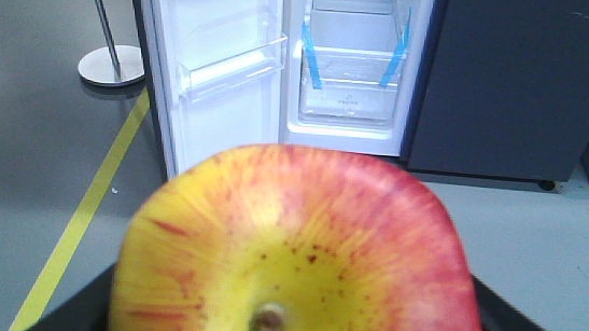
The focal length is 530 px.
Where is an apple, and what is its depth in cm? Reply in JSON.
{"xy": [294, 293], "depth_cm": 8.8}
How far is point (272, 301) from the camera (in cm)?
8.7
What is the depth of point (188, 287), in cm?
8.4
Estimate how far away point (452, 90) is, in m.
1.439
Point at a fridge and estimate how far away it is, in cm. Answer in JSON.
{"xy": [284, 27], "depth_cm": 133.6}
